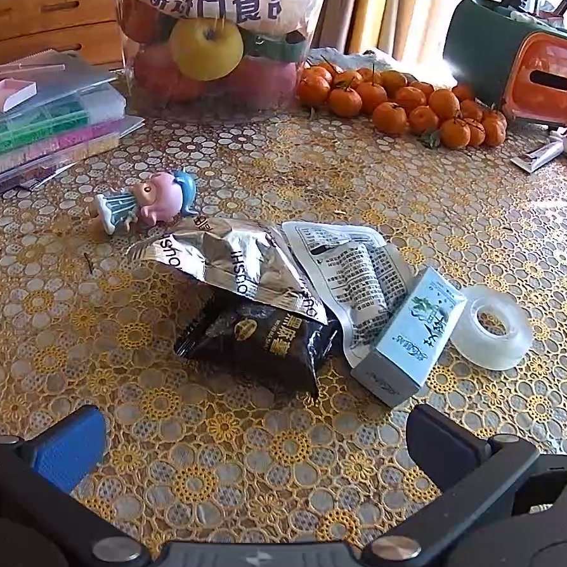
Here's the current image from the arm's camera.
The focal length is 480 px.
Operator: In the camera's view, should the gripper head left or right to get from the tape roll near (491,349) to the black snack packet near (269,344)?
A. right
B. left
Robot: B
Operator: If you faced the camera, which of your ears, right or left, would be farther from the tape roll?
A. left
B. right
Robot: B
